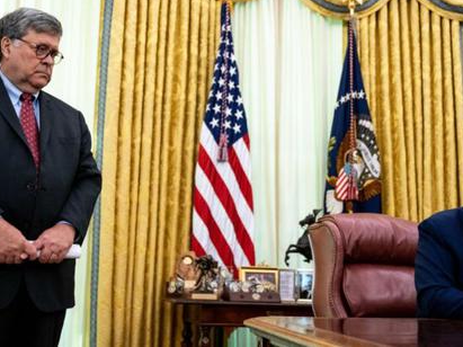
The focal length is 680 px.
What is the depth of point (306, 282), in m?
4.42
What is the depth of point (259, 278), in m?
4.25
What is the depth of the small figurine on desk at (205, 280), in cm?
417.8
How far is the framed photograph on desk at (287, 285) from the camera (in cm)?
432.8
